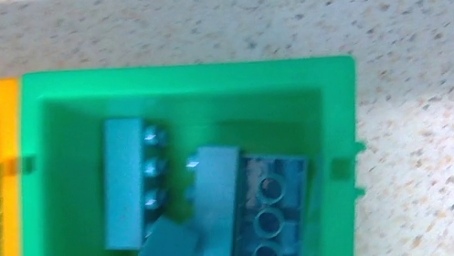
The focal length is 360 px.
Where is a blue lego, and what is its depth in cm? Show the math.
Pixel: (135, 197)
Edges: (105, 183), (161, 183)
Span in the image = 161 - 105 = 56 px
Real span ≈ 2.8 cm
Depth = focal length × real span / span in the image = 360 × 2.8 / 56 = 18.0 cm
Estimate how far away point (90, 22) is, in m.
0.215
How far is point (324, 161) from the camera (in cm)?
11.1
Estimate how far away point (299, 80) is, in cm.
11.2
